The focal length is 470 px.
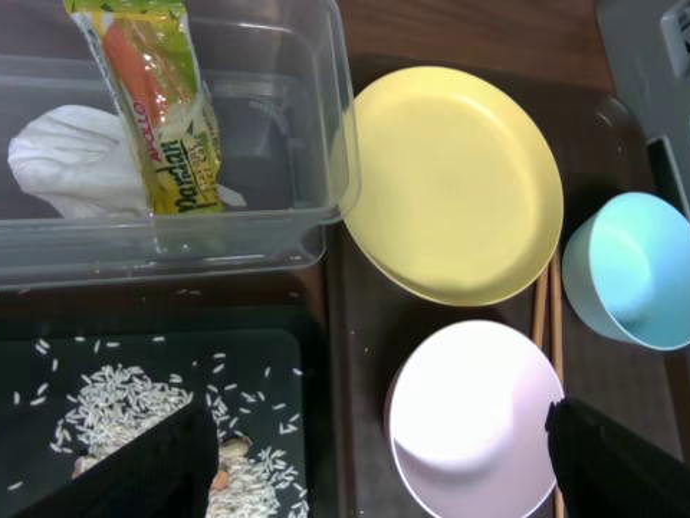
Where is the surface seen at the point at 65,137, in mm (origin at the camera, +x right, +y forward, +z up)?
(-155, 269, 67)

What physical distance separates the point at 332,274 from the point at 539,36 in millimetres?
303

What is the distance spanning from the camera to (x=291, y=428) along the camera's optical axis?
28.7cm

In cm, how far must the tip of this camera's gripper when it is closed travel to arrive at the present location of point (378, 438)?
21.8

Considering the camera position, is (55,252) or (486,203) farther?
(486,203)

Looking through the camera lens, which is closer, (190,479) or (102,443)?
(190,479)

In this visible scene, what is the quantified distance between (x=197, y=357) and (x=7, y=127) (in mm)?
174

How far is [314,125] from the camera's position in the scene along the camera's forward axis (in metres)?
0.272

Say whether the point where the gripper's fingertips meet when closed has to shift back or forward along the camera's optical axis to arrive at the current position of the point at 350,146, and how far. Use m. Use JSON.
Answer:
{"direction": "forward", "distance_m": 0.129}

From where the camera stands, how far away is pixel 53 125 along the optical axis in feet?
0.886

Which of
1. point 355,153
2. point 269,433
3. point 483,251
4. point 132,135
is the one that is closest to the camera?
point 355,153

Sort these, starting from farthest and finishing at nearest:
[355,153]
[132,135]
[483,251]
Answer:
[483,251] → [132,135] → [355,153]

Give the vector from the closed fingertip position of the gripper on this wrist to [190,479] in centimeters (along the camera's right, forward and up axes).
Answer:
(-3.4, -0.9, -0.6)

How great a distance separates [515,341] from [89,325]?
254mm

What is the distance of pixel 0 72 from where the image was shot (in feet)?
0.955

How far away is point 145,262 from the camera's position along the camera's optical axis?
28.4cm

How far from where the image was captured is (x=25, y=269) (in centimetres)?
26.7

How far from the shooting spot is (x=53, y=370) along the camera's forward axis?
264mm

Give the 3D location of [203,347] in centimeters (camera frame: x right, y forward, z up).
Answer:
(-8.4, 28.5, -5.3)

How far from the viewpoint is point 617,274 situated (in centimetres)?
37.2

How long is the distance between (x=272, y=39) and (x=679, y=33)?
343mm

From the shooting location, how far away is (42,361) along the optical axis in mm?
263

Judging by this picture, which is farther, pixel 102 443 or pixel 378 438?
pixel 378 438

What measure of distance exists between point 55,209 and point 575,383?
369 mm

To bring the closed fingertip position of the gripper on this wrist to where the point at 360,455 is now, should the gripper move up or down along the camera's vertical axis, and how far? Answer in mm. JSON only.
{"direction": "down", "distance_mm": 89}

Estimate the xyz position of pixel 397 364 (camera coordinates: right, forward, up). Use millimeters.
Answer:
(35, 311, -71)

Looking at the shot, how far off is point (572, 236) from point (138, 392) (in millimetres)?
324
